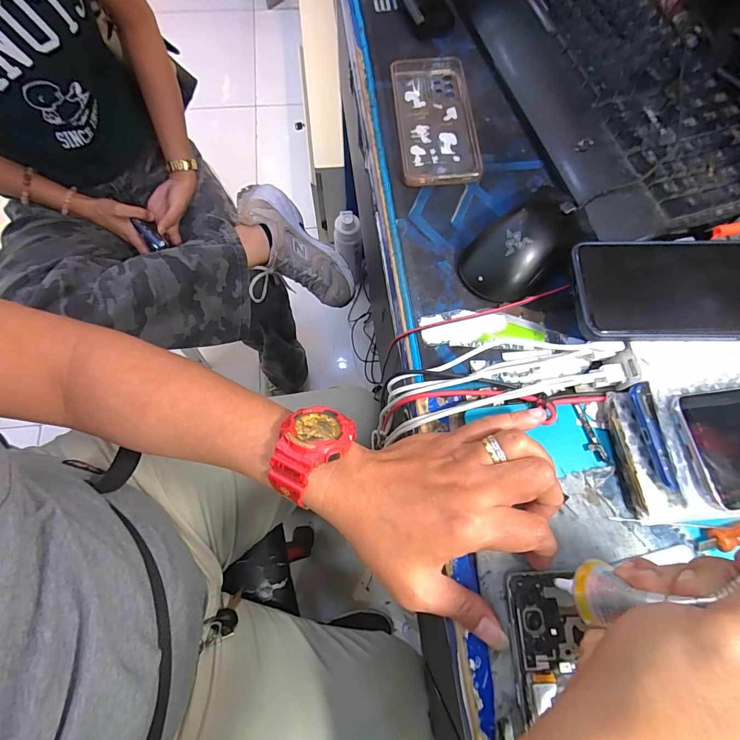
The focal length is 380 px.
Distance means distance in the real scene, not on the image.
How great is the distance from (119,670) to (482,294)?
1.269 feet

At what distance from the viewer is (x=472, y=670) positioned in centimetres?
24.1

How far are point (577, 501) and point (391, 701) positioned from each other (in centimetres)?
34.5

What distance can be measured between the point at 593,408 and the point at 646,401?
3.4cm

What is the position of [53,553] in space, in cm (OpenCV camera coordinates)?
(-22.0, 12.8, 26.3)

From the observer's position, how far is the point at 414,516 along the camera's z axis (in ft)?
0.755

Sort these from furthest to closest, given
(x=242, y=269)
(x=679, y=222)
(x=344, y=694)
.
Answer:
1. (x=242, y=269)
2. (x=344, y=694)
3. (x=679, y=222)

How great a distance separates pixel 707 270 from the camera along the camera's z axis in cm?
28.1

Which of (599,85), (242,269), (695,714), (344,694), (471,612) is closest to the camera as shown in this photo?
(695,714)

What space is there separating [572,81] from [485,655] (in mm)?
516

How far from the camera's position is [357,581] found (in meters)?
0.961

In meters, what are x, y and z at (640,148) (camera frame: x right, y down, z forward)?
(0.253, -0.207, 0.353)

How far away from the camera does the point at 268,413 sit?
27.9cm

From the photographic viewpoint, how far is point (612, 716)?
0.156 m

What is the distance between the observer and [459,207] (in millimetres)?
360

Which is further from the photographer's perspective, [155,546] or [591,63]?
[591,63]

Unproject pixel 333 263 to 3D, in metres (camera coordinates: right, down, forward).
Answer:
(-0.069, -0.202, 0.718)

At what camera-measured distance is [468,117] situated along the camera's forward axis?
1.314 feet

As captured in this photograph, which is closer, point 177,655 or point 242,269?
point 177,655

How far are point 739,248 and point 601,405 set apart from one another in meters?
0.159

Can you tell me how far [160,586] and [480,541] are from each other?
0.983 feet

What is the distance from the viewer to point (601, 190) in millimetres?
346

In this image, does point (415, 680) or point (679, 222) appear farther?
point (415, 680)
